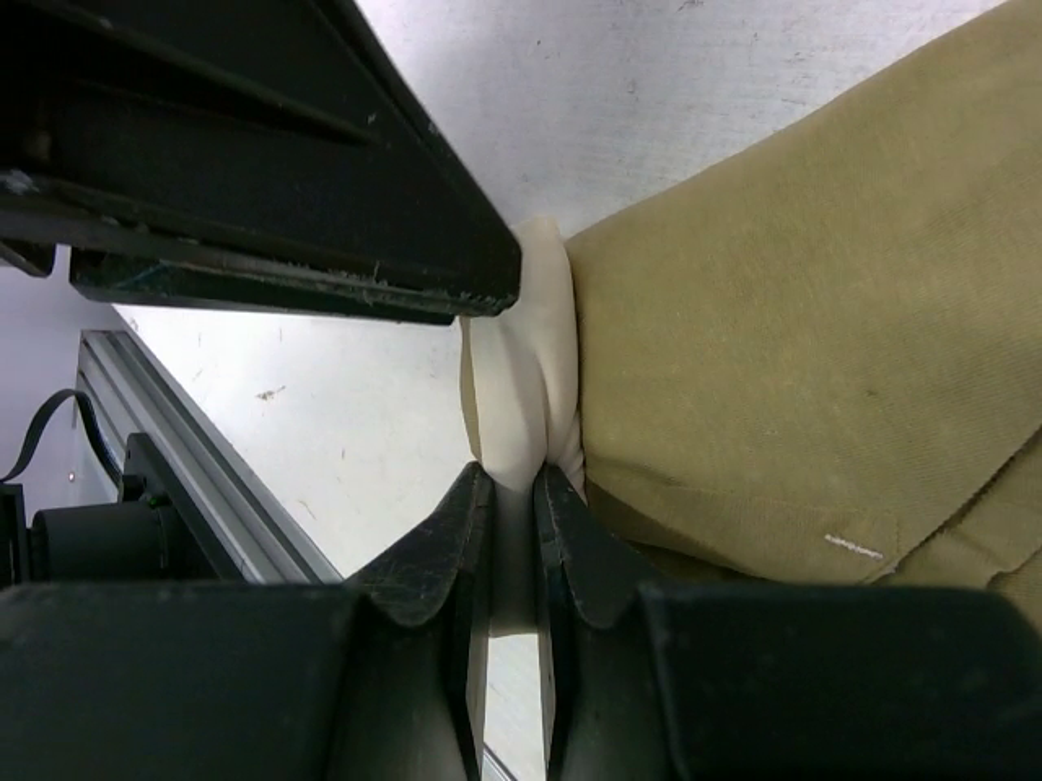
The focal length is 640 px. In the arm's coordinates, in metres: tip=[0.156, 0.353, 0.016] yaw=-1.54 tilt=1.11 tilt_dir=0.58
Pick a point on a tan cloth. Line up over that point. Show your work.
Tan cloth: at (811, 318)
Spot straight below the gripper: (547, 464)
Error right in the picture ≈ 0.065 m
Error up in the picture ≈ 0.031 m
Picture right, in the arm's axes = (cos(yaw), sin(yaw)) = (cos(-1.54), sin(-1.54)) = (0.031, -1.000)
Picture up, in the arm's axes = (-sin(yaw), cos(yaw)) = (1.000, 0.031)
Move = error right × picture right + error up × picture up = 0.065 × (0.031, -1.000) + 0.031 × (1.000, 0.031) = (0.033, -0.064) m
New position = tip + move = (0.156, 0.353) + (0.033, -0.064) = (0.189, 0.289) m
Length of the move = √(0.033² + (-0.064)²) = 0.072 m
Lined up before moving (within 0.02 m)? 0.072 ≥ 0.02, so no
